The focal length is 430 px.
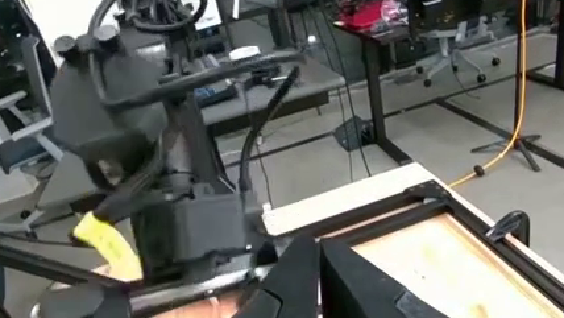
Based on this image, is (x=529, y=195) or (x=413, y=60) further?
(x=413, y=60)

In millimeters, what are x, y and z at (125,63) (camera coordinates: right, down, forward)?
(-90, -54, 249)

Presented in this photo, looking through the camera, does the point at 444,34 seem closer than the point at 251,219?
No

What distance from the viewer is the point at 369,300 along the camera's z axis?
0.069 metres

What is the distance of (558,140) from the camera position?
243.4 centimetres

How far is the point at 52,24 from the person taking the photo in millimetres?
2869

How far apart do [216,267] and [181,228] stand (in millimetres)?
38

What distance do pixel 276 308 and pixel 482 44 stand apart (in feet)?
13.297

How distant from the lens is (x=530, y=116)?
108.99 inches

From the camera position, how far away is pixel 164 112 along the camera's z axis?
0.867ft

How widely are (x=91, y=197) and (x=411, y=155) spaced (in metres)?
2.080

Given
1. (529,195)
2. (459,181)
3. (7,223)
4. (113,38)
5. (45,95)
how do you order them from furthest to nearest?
(7,223), (45,95), (459,181), (529,195), (113,38)

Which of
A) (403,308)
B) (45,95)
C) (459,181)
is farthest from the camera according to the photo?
(45,95)

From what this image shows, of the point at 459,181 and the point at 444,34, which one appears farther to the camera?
the point at 444,34

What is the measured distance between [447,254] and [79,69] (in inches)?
22.42

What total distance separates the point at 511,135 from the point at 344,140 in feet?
3.403

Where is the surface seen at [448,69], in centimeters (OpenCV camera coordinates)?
(139.9, -75.0, 359.4)

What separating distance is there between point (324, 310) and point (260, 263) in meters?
0.210

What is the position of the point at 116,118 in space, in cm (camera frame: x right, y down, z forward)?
(-9.1, -2.2, 23.7)

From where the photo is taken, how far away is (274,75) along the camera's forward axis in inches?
44.02

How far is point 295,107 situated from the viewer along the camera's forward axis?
1.053 metres

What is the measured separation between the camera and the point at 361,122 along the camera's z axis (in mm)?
3035

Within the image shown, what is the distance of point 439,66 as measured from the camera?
135.65 inches
